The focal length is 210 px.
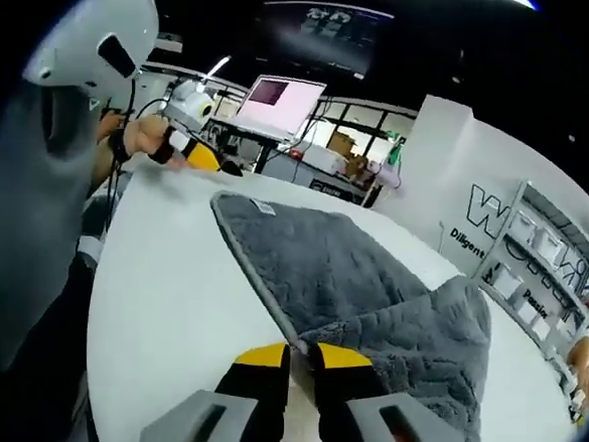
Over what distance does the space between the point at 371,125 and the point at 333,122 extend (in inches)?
41.48

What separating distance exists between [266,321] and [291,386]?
53 mm

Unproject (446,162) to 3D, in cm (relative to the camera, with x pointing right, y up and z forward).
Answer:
(183.8, 77.7, 205.7)

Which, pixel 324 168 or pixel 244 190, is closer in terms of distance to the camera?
pixel 244 190

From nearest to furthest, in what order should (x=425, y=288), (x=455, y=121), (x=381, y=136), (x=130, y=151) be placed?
1. (x=130, y=151)
2. (x=425, y=288)
3. (x=455, y=121)
4. (x=381, y=136)

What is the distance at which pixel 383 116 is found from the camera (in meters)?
3.486

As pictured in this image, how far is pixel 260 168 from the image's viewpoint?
86.2cm

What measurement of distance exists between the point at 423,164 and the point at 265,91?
2.329 meters

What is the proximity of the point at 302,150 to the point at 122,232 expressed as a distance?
7.910ft

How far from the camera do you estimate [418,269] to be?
1.444 ft

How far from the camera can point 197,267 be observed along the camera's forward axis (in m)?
0.162

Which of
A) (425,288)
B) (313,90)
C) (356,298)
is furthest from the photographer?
(313,90)

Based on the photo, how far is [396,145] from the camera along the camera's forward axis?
87.74 inches

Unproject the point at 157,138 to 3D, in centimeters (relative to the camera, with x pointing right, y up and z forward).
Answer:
(-21.8, 13.8, 27.1)

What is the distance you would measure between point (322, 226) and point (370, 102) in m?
4.379

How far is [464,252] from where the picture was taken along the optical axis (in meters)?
1.905

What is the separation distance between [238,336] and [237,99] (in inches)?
248.02

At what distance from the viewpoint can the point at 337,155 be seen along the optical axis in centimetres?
215.7

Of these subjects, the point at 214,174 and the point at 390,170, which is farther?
the point at 390,170

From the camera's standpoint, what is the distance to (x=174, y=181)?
1.021ft

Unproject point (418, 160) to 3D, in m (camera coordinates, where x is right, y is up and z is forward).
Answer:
(1.569, 0.820, 2.330)

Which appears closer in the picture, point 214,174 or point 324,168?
point 214,174

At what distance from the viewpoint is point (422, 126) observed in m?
2.270
